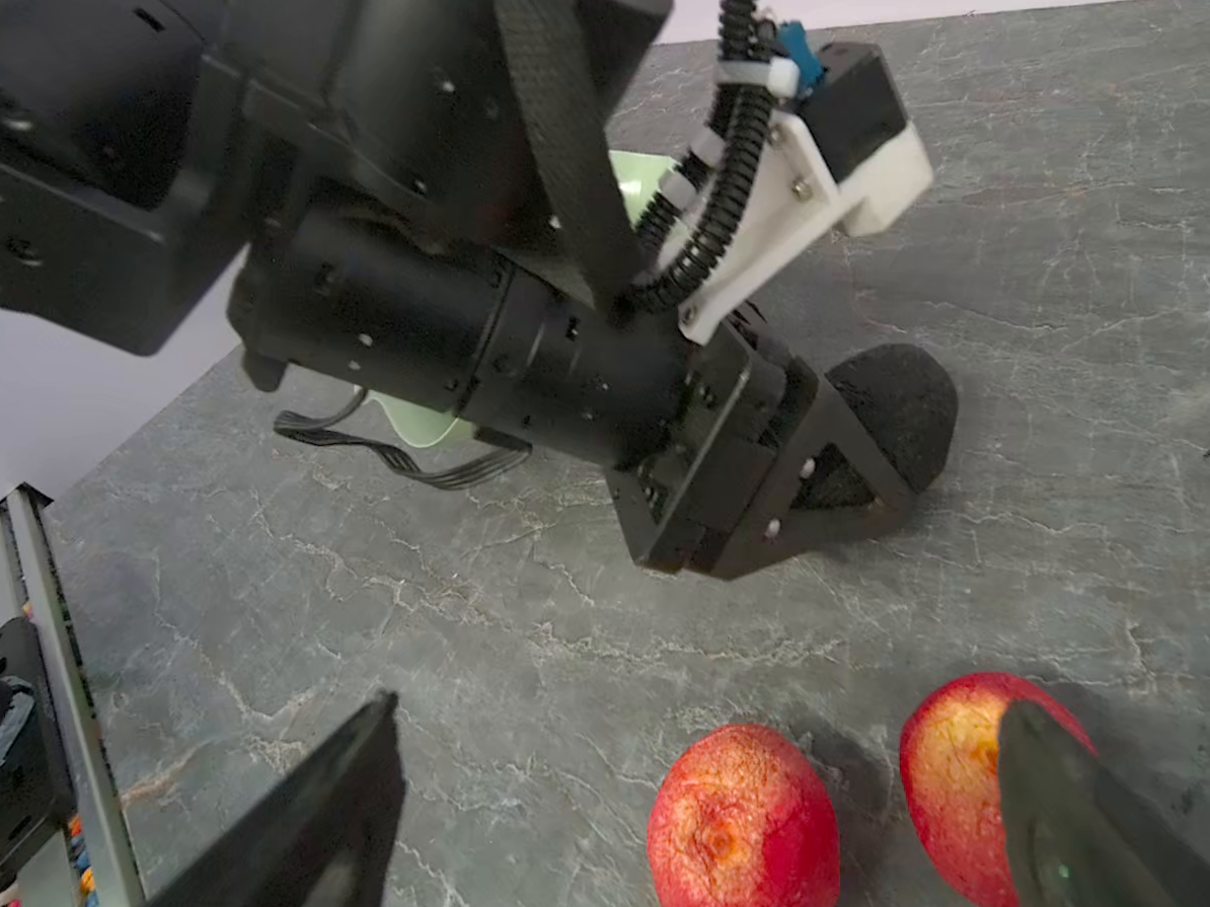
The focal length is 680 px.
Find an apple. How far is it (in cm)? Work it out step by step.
Pixel: (743, 840)
Endpoints: (658, 896), (832, 808)
Apparent size = sqrt((832 - 658)^2 + (896 - 808)^2) = 195 px
Physical size ≈ 5.2 cm
Depth = focal length * physical size / apparent size = 680 * 5.2 / 195 = 18.1 cm
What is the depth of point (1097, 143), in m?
0.387
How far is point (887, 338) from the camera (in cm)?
34.5
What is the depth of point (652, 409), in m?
0.196
